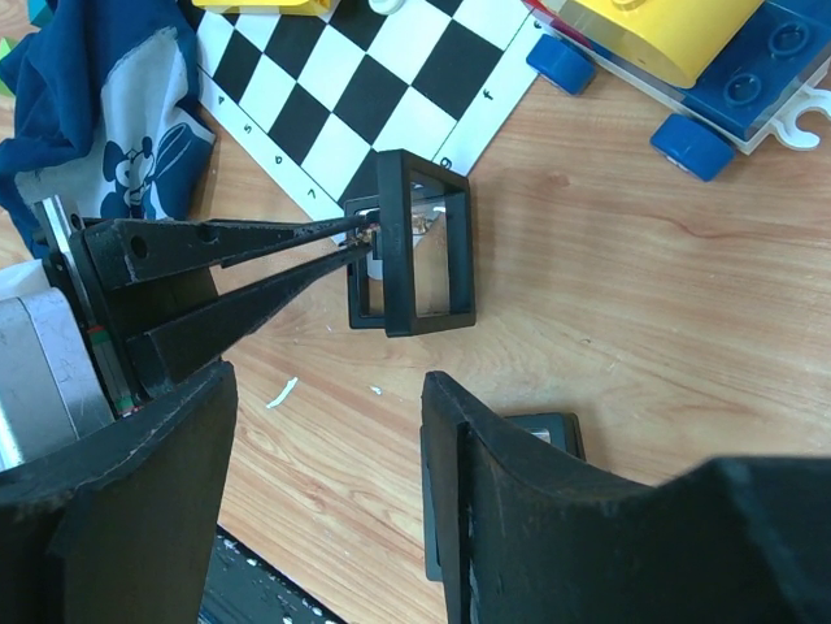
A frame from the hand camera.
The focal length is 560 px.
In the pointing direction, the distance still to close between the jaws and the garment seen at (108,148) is 25cm.
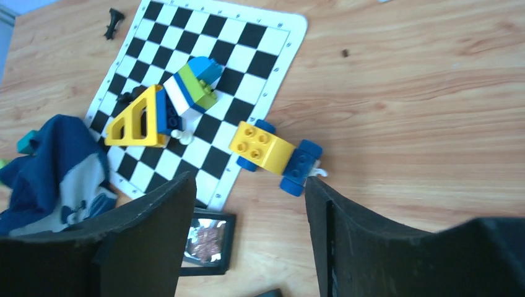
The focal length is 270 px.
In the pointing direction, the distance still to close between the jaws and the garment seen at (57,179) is 14cm.
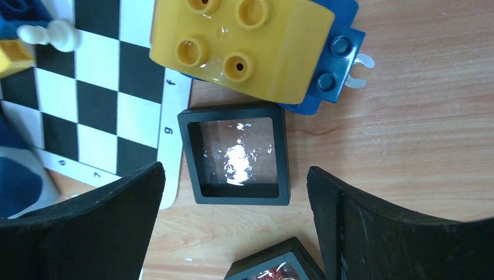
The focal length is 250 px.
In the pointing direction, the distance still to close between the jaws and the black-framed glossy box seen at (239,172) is 2cm.
